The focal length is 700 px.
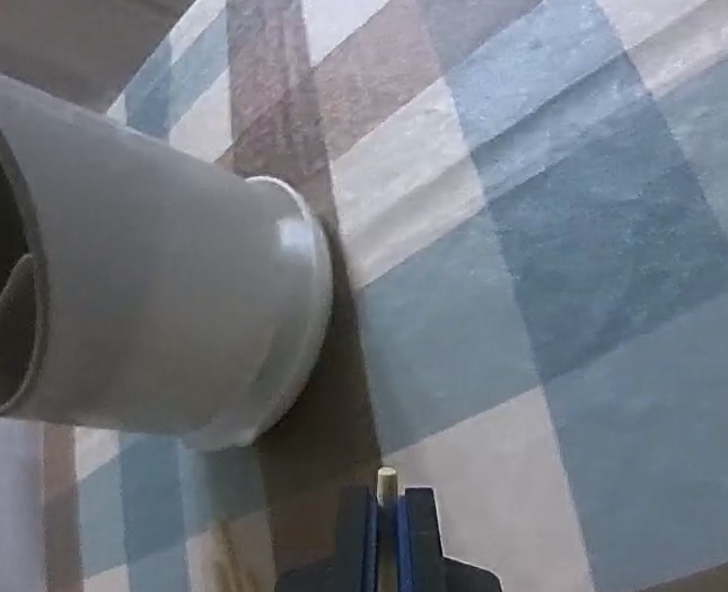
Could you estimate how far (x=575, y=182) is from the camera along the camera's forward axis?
0.199m

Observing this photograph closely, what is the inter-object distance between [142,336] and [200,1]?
0.324 m

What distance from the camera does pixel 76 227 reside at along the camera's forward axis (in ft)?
0.626

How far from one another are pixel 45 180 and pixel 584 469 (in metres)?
0.172

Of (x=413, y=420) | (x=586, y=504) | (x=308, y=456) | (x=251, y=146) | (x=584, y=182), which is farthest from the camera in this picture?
(x=251, y=146)

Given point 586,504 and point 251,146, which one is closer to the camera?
point 586,504

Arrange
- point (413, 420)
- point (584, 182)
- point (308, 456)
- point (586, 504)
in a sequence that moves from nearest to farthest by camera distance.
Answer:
1. point (586, 504)
2. point (584, 182)
3. point (413, 420)
4. point (308, 456)

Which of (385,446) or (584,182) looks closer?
(584,182)

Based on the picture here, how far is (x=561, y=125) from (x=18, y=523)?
1597 millimetres

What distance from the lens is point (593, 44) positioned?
20.6 centimetres

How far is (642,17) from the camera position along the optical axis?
0.636 feet

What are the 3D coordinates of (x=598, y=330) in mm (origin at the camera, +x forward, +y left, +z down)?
(181, -64, 9)

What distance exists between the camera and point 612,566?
160 millimetres

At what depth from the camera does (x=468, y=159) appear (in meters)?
0.232

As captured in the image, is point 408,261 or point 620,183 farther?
point 408,261

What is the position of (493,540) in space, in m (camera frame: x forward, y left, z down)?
(0.187, -0.037, 0.069)

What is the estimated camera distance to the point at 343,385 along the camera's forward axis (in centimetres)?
24.8

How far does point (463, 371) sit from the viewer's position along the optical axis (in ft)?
0.693

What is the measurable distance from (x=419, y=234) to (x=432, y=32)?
0.287 ft

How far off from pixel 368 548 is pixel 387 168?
0.591 ft

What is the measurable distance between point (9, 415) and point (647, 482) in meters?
0.194

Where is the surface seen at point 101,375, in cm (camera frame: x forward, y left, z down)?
(20.9, 8.3, 2.5)

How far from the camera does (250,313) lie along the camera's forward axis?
23.7 centimetres
